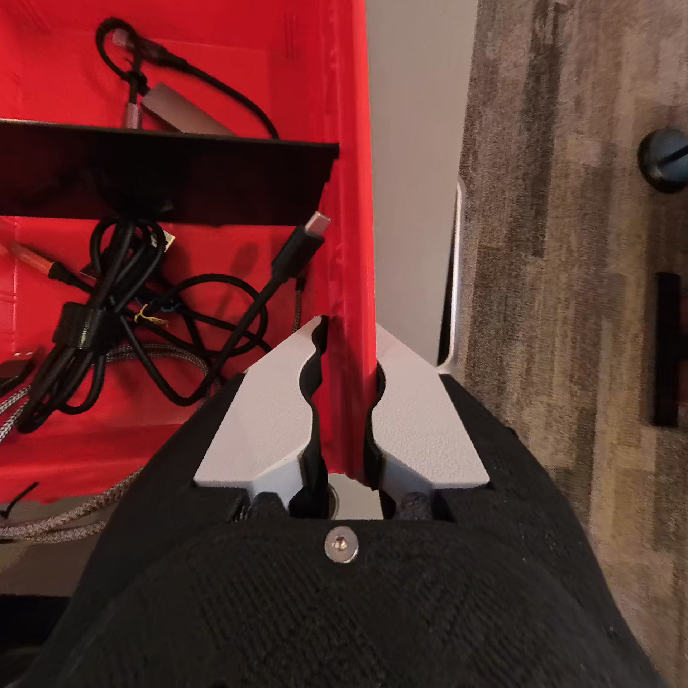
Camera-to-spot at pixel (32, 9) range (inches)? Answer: 6.8 in.
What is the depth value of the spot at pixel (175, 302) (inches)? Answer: 7.0 in.
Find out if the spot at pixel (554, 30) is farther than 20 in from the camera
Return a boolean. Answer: True
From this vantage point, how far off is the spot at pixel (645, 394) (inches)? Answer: 40.9 in.
